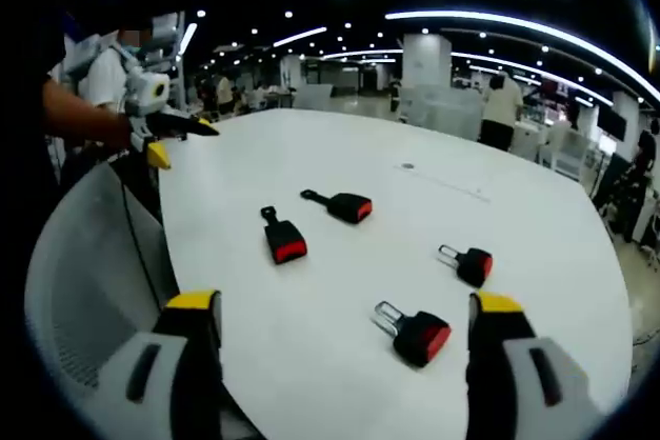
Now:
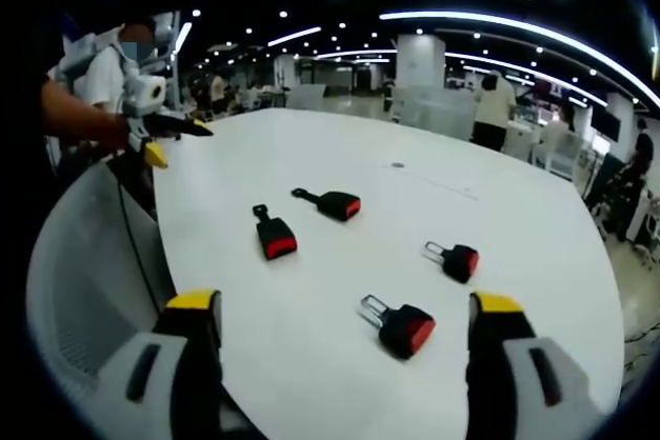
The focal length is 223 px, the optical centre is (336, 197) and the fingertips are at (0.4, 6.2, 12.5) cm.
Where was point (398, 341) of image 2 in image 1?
[413, 349]
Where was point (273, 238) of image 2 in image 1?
[282, 242]
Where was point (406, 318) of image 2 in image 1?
[423, 326]
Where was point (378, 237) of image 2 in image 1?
[390, 240]
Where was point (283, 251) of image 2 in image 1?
[293, 255]
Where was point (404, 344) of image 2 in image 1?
[420, 352]
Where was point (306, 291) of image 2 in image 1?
[317, 296]
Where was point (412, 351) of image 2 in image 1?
[427, 359]
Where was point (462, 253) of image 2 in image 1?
[476, 256]
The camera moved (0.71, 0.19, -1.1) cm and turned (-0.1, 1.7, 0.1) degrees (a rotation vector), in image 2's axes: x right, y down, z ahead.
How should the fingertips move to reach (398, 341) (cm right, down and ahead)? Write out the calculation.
Match in image 1: (413, 349)
Lens distortion: too large to triangulate
Estimated depth ≈ 17.8 cm
Right of the camera ≈ 6.1 cm
Down from the camera ≈ 14.0 cm
From the fingertips = (right, down, depth) - fingertips = (6.1, 14.0, 17.8) - (0.4, 6.2, 12.5) = (5.7, 7.8, 5.3) cm
Between the fingers? no
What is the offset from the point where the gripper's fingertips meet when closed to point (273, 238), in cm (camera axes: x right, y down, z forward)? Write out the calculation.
Match in image 1: (282, 242)
Lens distortion: small
Without the rotation = (282, 242) rotated by (0.1, -1.7, -0.1) degrees = (275, 242)
Shift in y = 242 - 238 = 4 px, too small to triangulate
Estimated depth ≈ 30.5 cm
Right of the camera ≈ -9.0 cm
Down from the camera ≈ 5.8 cm
From the fingertips = (right, down, depth) - fingertips = (-9.0, 5.8, 30.5) - (0.4, 6.2, 12.5) = (-9.4, -0.4, 18.0) cm
Between the fingers? no
